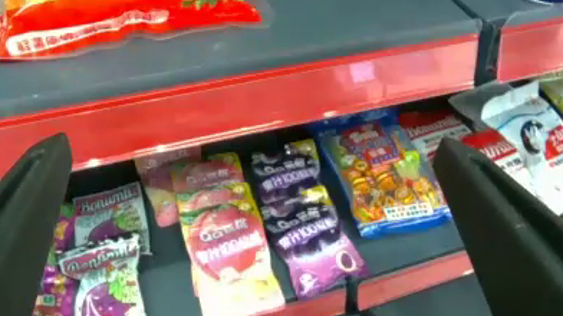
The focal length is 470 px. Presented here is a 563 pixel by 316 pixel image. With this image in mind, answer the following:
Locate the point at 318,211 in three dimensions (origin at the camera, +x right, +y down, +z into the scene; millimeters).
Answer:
(53, 84, 736)

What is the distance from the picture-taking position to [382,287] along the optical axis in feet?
2.334

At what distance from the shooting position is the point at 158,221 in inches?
27.53

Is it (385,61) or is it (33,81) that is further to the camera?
(385,61)

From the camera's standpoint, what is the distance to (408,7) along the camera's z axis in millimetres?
378

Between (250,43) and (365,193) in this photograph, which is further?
(365,193)

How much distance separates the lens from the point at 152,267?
654mm

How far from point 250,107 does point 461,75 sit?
0.167 meters

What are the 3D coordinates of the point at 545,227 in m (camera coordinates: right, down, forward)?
(0.051, 0.014, 0.100)

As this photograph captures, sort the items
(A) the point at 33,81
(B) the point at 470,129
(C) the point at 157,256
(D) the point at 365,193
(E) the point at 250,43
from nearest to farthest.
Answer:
(A) the point at 33,81
(E) the point at 250,43
(C) the point at 157,256
(D) the point at 365,193
(B) the point at 470,129

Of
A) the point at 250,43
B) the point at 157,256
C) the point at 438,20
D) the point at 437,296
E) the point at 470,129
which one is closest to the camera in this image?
the point at 250,43

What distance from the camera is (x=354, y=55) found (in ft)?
1.111

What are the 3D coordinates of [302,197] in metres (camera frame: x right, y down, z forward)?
(0.029, 0.063, 0.747)

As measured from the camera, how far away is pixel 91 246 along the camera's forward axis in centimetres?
64.2

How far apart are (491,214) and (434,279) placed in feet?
2.253

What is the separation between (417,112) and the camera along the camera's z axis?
90.6cm

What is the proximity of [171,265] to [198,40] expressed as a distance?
16.74 inches

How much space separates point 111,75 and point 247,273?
42.7 cm

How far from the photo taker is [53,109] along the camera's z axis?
0.878 ft

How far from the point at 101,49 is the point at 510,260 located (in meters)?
0.279

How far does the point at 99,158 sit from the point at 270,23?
0.507ft

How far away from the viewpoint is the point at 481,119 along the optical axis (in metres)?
0.878

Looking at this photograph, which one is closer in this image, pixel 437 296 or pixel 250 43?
pixel 250 43
